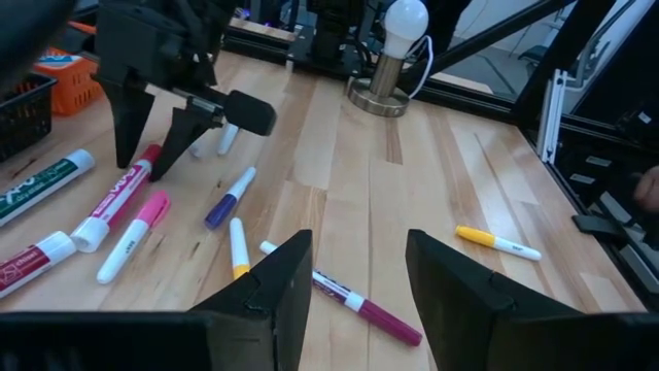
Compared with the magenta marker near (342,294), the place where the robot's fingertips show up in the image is higher.
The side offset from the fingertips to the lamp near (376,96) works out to 5.7cm right.
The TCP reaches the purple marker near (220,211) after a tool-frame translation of 10.2cm left, 5.7cm down and 15.5cm forward.
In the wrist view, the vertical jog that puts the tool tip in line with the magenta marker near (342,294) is 9.9cm down.
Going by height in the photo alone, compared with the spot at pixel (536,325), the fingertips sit higher.
